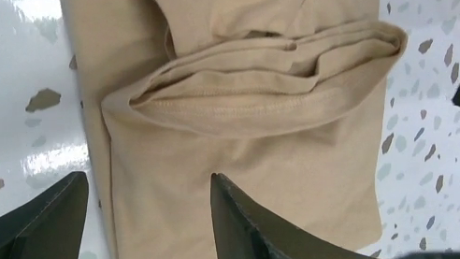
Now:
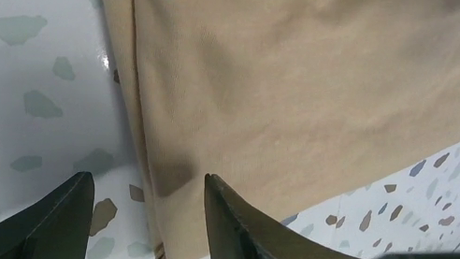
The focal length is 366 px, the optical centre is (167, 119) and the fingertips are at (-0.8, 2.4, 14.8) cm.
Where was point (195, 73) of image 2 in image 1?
[150, 205]
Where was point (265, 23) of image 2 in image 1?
[195, 172]
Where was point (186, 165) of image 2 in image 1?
out of view
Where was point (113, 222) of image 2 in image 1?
out of view
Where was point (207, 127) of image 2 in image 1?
[159, 238]
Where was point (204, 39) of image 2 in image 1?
[153, 186]
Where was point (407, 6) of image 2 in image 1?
[297, 153]
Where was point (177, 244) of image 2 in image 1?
out of view
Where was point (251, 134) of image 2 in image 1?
[193, 242]
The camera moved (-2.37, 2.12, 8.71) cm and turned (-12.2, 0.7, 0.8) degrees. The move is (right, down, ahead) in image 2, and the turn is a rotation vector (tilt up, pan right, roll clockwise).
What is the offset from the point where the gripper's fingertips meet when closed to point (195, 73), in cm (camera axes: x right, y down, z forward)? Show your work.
In image 1: (150, 205)
Lens distortion: small
Without the rotation = (150, 205) rotated by (12.2, -0.7, -0.8) degrees = (147, 126)
Parallax in y = 126 - 73 = 53 px
Pixels from centre = 126 - 119 = 7 px
Depth = (focal length * move down - pixels from centre * move ahead) / parallax = (366 * 2.12 - 7 * 8.71) / 53 = (775.92 - 60.97) / 53 = 714.95 / 53 = 13.5 cm
Right of the camera = (x - centre x) * depth / focal length = (195 - 167) * 13.5 / 366 = 1.0 cm
Down from the camera = (y - centre y) * depth / focal length = (73 - 119) * 13.5 / 366 = -1.7 cm
Offset = (right, down, depth) - fingertips = (1.0, -1.7, 13.5) - (-0.8, 2.4, 14.8) = (1.8, -4.1, -1.3) cm
Would the fingertips close on that exact spot? no
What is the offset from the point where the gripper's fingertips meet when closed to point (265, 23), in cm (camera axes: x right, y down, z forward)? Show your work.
In image 1: (195, 172)
Lens distortion: small
Without the rotation = (195, 172) rotated by (12.2, -0.7, -0.8) degrees = (190, 93)
Parallax in x = 190 - 265 = -75 px
Pixels from centre = 190 - 167 = 23 px
Depth = (focal length * move right - pixels from centre * move ahead) / parallax = (366 * (-2.37) - 23 * 8.71) / (-75) = (-867.42 - 200.33) / (-75) = -1067.75 / (-75) = 14.2 cm
Right of the camera = (x - centre x) * depth / focal length = (265 - 167) * 14.2 / 366 = 3.8 cm
Down from the camera = (y - centre y) * depth / focal length = (23 - 119) * 14.2 / 366 = -3.7 cm
Offset = (right, down, depth) - fingertips = (3.8, -3.7, 14.2) - (-0.8, 2.4, 14.8) = (4.6, -6.1, -0.6) cm
Would the fingertips close on that exact spot? no
